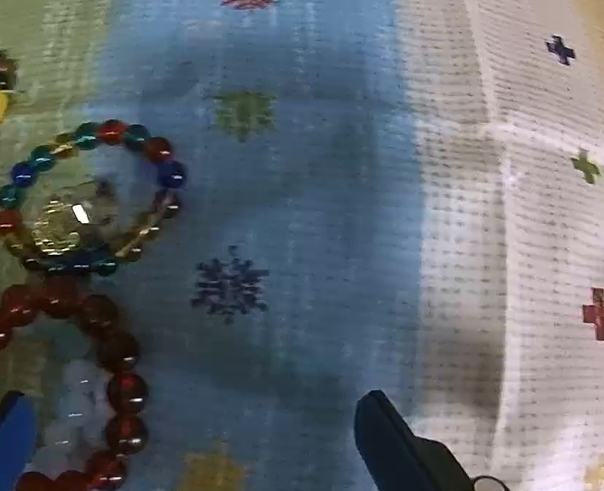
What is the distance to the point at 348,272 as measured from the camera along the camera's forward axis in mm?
135

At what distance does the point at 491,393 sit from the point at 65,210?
152 millimetres

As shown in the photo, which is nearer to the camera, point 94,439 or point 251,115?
point 94,439

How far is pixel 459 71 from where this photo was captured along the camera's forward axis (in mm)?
156

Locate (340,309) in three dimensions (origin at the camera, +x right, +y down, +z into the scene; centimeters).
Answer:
(1.2, 1.9, 13.3)

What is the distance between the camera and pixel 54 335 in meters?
0.125

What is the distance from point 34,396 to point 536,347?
169 mm

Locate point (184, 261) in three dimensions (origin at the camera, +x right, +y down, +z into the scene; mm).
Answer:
(-36, 5, 133)

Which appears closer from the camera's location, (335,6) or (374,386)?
(374,386)

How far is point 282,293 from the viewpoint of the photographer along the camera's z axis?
13.3 cm

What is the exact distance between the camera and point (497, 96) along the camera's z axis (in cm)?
15.6

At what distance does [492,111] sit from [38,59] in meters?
0.178

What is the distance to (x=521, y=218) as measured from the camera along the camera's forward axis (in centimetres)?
14.5

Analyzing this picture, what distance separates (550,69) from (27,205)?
0.218 metres

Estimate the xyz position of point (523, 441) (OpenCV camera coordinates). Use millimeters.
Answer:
(78, 61, 126)

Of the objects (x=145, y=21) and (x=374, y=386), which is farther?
(x=145, y=21)

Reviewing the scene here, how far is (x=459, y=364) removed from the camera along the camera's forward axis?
131 mm

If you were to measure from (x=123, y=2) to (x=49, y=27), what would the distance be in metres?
0.034

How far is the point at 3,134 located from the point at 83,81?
1.47 inches

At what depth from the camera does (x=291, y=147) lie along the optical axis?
14.3 cm

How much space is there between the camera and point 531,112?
156 mm
